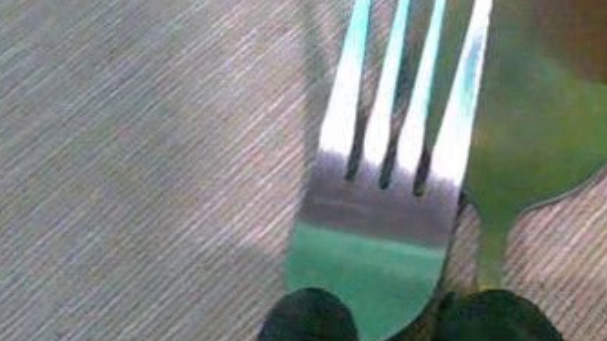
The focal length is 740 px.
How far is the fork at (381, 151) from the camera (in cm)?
11.9
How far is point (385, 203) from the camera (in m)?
0.116
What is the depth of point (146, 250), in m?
0.121
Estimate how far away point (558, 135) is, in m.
0.120
